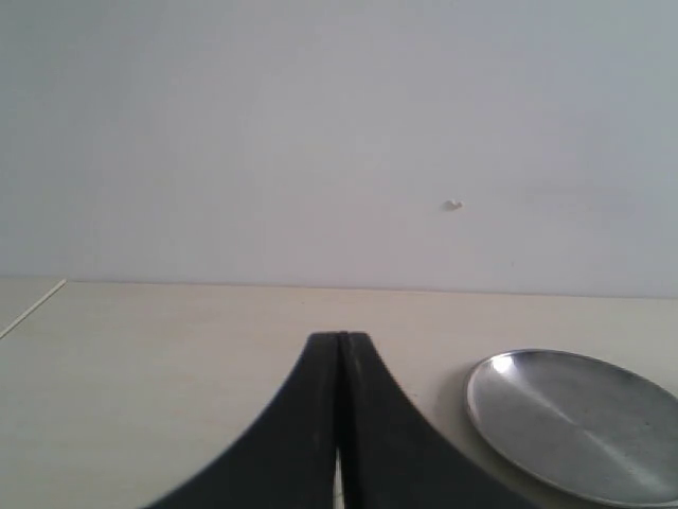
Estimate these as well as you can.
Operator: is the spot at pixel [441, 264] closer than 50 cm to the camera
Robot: no
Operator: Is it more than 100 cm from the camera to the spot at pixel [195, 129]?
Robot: no
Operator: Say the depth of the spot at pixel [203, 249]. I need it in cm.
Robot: about 69.1 cm
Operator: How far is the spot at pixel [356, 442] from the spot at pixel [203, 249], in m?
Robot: about 0.640 m
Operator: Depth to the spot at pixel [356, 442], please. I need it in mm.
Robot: about 76 mm
